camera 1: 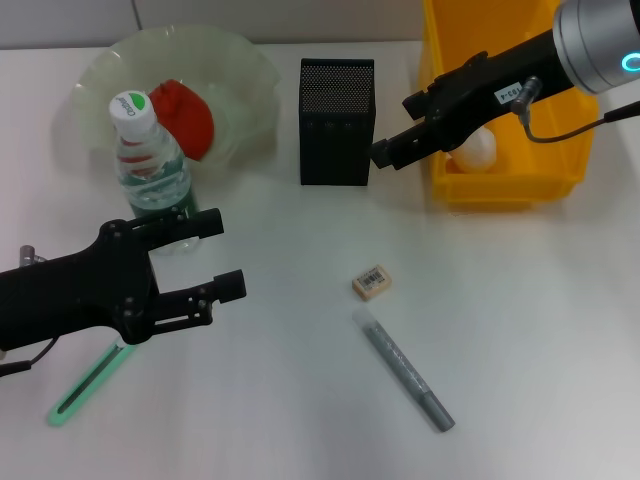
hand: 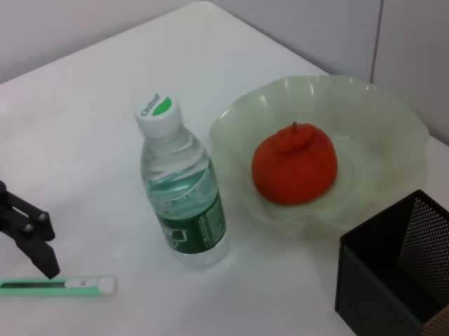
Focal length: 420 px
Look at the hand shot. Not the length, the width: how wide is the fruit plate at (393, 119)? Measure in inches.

8.7 in

